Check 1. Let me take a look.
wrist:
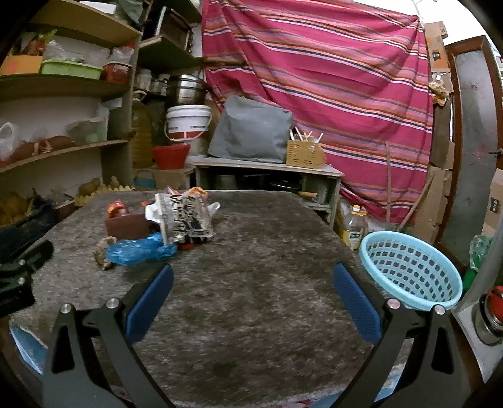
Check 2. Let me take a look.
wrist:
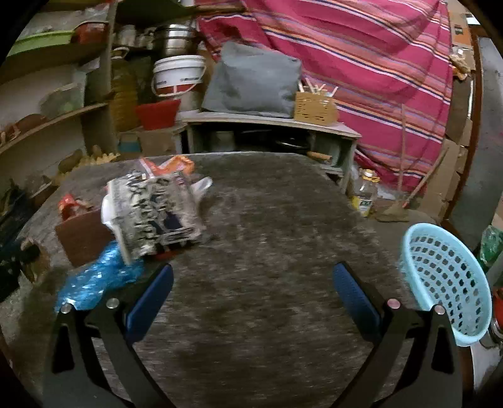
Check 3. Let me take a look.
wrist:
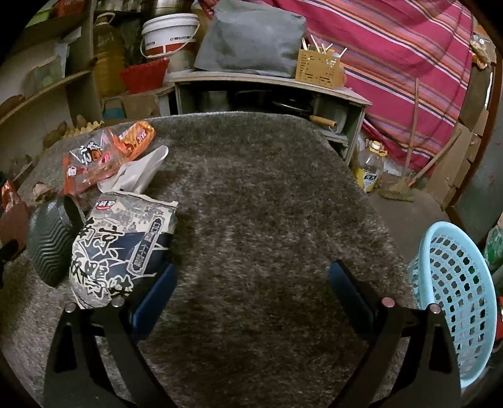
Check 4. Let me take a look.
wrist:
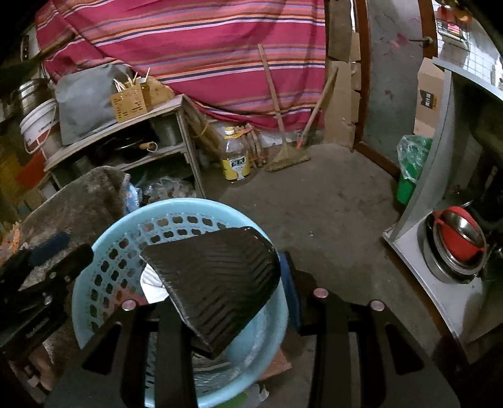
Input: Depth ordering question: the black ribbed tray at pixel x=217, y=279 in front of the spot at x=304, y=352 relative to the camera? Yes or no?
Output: yes
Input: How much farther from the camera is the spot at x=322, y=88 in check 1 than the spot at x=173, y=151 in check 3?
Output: 80.1 cm
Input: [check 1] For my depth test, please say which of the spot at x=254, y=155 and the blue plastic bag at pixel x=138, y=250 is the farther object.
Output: the spot at x=254, y=155
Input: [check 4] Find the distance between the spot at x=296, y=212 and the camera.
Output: approximately 94.0 cm
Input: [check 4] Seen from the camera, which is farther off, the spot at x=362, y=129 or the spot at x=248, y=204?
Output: the spot at x=362, y=129
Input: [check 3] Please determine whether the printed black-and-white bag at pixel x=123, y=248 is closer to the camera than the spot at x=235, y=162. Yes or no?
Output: yes
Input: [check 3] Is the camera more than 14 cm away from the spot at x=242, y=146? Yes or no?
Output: yes
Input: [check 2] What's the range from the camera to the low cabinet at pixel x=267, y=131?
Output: approximately 90.0 cm
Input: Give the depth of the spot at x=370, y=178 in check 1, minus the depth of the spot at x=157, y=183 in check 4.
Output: 30.5 cm
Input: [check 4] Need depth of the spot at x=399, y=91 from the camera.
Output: approximately 75.9 cm
